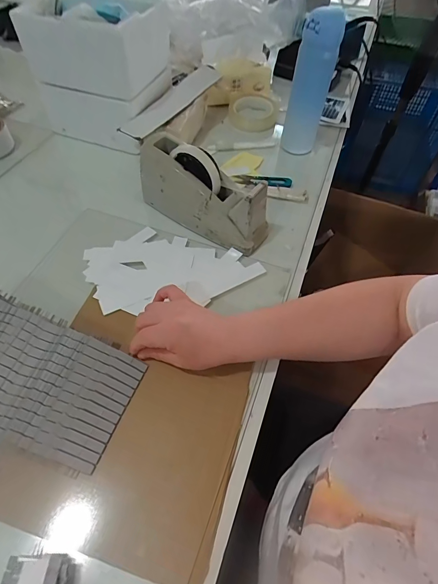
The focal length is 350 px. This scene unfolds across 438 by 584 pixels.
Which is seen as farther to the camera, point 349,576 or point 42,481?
point 42,481

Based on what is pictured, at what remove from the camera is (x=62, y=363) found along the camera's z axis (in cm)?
38.6

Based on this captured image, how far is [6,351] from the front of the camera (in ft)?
1.24

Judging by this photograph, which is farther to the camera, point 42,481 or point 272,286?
point 272,286

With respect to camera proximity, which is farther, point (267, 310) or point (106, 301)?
point (106, 301)

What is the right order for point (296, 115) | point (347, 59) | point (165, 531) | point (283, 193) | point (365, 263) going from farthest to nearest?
1. point (365, 263)
2. point (347, 59)
3. point (296, 115)
4. point (283, 193)
5. point (165, 531)

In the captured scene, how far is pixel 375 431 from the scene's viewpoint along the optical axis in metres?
0.27

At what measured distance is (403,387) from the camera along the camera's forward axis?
28.0cm

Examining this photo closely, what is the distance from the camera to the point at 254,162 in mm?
672

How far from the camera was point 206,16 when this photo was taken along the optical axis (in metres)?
0.77

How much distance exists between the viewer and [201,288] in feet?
1.59

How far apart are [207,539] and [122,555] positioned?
0.08 meters

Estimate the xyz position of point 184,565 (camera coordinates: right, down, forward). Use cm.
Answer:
(-3.2, 25.2, 32.4)

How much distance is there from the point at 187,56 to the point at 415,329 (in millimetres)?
820

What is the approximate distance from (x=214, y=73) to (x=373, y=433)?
2.418 feet

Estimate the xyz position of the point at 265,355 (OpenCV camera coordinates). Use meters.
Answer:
(0.052, 0.071, 0.390)

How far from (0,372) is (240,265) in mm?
326

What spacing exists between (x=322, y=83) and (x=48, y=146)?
551 mm

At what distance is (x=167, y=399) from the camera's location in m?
0.41

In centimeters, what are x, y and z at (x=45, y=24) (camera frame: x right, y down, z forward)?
(-26.7, -41.4, 52.7)

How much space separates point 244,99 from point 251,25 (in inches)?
7.61

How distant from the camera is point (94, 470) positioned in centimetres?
35.3

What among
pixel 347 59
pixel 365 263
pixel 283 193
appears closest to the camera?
pixel 283 193
